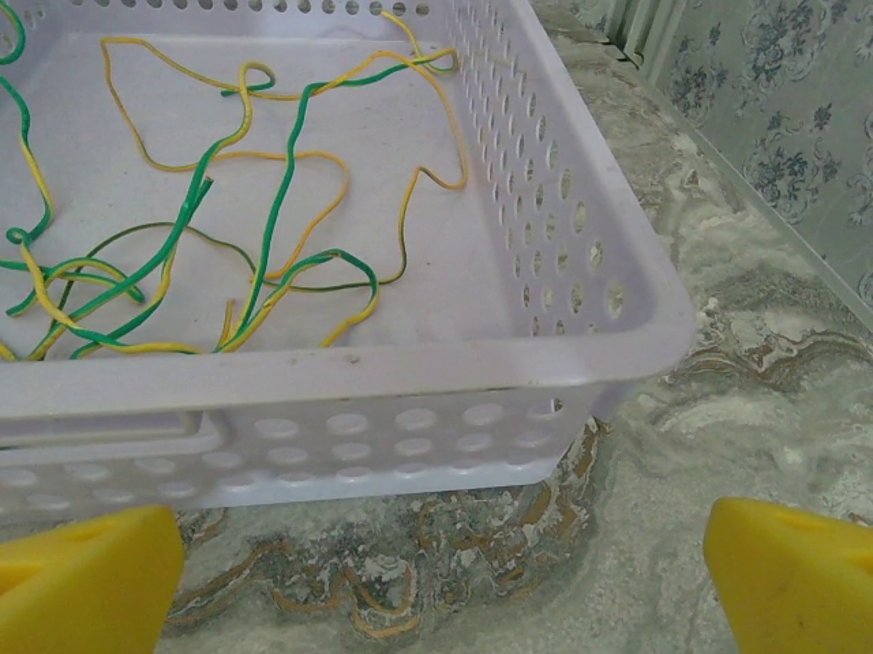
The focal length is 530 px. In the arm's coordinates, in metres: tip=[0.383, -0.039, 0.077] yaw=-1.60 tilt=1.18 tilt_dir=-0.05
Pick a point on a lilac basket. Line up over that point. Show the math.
Lilac basket: at (409, 382)
Spot straight below the gripper: (430, 619)
Gap right in the image ~ -0.007 m
Gap up in the image ~ 0.024 m
Image right, in the arm's axes = (cos(yaw), sin(yaw)) = (cos(-1.60), sin(-1.60)) = (-0.029, -1.000)
Image up, in the arm's axes = (-sin(yaw), cos(yaw)) = (1.000, -0.029)
Move = gap right * image right + gap up * image up = -0.007 * (-0.029, -1.000) + 0.024 * (1.000, -0.029) = (0.024, 0.006) m
New position = tip + move = (0.383, -0.039) + (0.024, 0.006) = (0.407, -0.033) m
Length of the move = sqrt(0.024**2 + 0.006**2) = 0.025 m
Lined up to begin with (within 0.02 m)? 0.025 >= 0.02, so no
